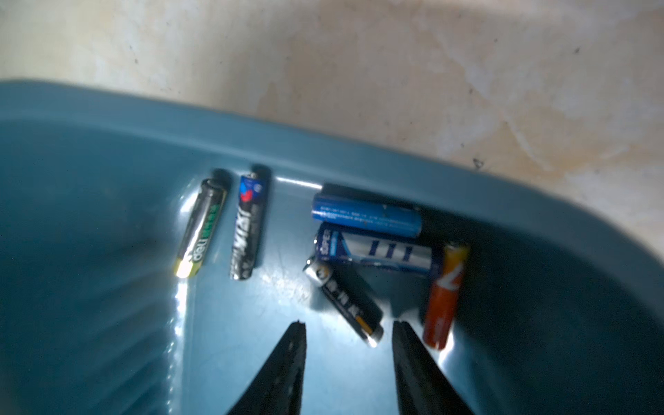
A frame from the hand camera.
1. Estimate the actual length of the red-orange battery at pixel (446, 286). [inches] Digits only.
1.6
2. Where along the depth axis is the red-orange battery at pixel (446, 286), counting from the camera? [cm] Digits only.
9.0
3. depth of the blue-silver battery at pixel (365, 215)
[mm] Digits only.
87
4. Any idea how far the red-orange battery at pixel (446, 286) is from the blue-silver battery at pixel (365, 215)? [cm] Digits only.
4.1
